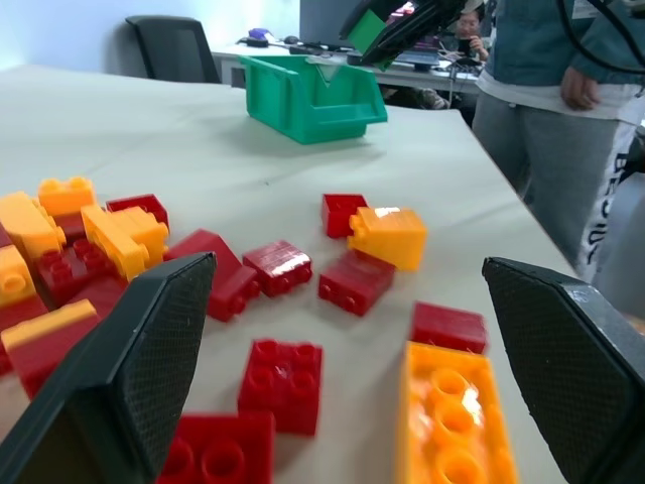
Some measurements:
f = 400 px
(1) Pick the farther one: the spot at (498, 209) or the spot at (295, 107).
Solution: the spot at (295, 107)
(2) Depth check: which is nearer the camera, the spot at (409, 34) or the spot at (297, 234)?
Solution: the spot at (297, 234)
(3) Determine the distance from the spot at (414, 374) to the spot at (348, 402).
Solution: 4.0 cm
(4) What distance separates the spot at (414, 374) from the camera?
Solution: 15.3 cm
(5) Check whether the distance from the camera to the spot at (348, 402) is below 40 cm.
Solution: yep
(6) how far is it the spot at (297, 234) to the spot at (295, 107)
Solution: 23.5 cm
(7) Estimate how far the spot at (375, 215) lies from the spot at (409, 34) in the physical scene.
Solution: 19.9 cm
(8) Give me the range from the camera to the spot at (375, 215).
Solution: 26.4 cm
